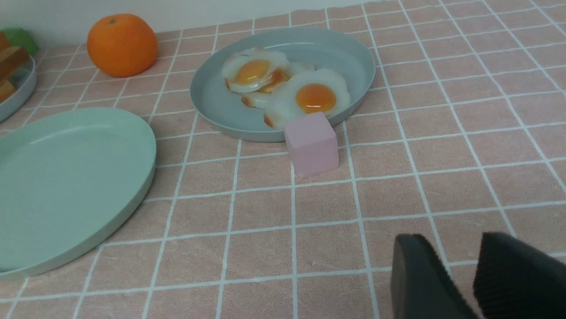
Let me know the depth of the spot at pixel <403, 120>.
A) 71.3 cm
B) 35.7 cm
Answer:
B)
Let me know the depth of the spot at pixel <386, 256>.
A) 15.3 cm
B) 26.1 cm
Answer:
B)
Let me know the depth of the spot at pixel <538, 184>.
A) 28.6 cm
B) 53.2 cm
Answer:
A)
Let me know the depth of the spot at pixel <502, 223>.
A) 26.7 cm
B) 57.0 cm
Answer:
A)
